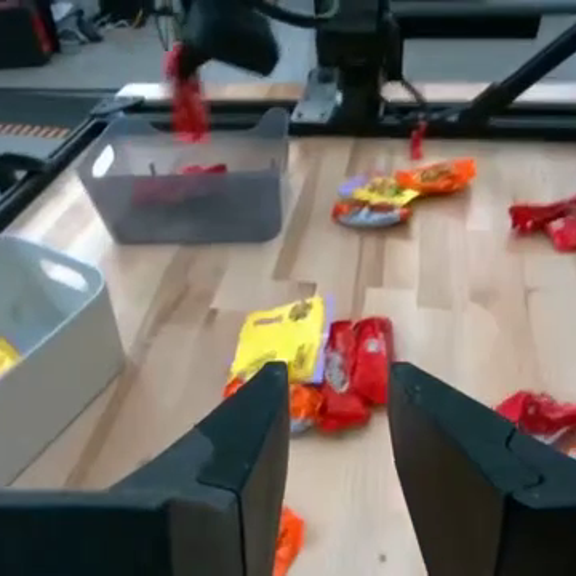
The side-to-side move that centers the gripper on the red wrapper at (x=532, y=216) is 8.4 in right.
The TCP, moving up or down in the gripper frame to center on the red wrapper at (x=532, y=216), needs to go 1.7 in down.
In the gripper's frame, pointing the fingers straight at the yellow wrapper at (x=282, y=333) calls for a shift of 0.7 in left and 4.2 in down.
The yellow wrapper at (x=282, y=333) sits 11.2 in from the gripper's fingertips.
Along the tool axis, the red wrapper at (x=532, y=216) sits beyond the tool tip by 15.2 in.
